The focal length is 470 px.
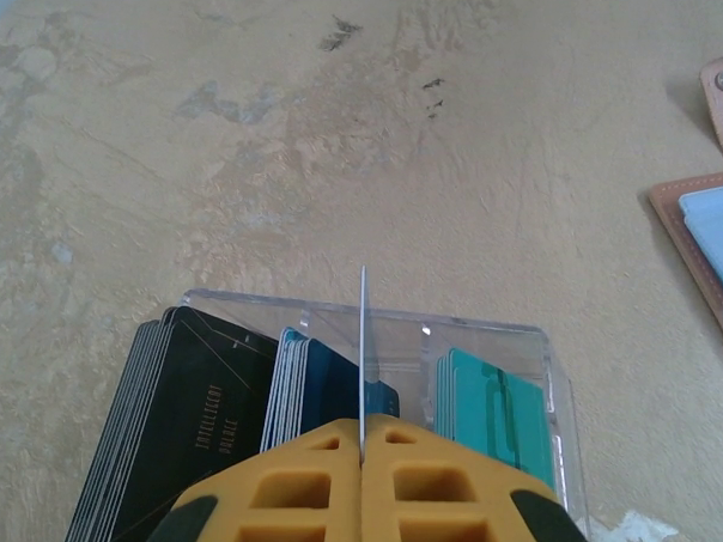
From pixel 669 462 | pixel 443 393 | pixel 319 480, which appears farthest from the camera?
pixel 669 462

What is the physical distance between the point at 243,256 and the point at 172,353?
0.10 meters

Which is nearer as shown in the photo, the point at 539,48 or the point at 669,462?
the point at 669,462

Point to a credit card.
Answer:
[363,342]

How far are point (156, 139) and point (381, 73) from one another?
131 mm

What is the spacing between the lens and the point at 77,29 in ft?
1.06

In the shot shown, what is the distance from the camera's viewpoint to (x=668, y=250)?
0.19 meters

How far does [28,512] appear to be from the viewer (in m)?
0.17

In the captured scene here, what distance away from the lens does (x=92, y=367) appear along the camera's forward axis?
0.19 m

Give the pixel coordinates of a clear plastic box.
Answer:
(480, 342)

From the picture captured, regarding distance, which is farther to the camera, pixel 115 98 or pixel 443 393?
pixel 115 98

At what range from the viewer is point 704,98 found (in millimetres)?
226

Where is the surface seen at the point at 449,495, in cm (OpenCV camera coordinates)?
(1.4, 3.5, 7.3)

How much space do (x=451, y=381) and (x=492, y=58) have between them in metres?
0.20

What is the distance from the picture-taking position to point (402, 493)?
0.07 meters

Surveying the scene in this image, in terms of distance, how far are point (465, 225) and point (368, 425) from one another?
0.14 m

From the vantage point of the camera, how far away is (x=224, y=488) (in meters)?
0.07

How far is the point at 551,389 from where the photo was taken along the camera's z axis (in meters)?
0.17

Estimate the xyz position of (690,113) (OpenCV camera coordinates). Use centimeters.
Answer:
(15.7, -7.6, 22.2)
